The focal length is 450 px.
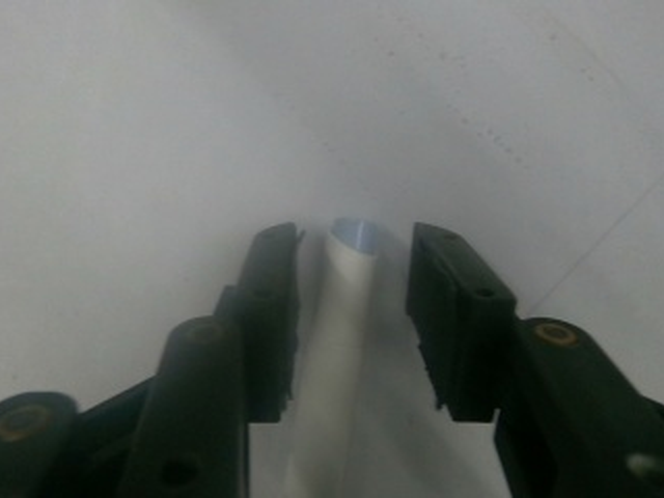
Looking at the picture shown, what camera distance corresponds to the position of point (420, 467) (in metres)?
0.11

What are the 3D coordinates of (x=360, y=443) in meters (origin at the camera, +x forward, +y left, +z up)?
(0.109, -0.007, -0.047)

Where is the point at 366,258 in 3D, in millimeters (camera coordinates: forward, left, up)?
(110, -8, -2)

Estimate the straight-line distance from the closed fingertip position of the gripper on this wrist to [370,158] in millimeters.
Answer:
30

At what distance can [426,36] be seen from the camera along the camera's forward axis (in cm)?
11.8

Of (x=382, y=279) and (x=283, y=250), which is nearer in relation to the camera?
(x=283, y=250)

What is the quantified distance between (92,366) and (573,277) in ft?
0.40

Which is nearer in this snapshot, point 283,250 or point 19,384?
point 283,250

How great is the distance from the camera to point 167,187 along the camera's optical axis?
0.370 feet

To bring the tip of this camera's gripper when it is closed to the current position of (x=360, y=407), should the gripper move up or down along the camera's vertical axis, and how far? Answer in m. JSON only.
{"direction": "down", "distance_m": 0.032}

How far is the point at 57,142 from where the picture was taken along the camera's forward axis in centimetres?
11.3

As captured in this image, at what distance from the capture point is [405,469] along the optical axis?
0.11 m

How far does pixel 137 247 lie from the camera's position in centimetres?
11.1

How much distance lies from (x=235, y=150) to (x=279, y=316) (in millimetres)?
58

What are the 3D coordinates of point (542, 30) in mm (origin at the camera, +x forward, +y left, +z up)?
(120, -55, 58)

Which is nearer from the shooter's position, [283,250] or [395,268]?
[283,250]

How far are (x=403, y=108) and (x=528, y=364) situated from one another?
0.244 ft

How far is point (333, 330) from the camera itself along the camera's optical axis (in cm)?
10.8

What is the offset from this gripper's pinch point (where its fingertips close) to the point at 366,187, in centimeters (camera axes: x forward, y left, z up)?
(0.2, -0.3, 2.2)

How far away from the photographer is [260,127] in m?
0.12

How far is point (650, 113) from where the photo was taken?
0.12m

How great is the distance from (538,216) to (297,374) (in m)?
0.07

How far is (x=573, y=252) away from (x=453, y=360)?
5.9cm

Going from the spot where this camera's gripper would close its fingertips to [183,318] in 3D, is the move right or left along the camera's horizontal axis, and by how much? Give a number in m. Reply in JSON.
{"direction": "left", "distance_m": 0.042}
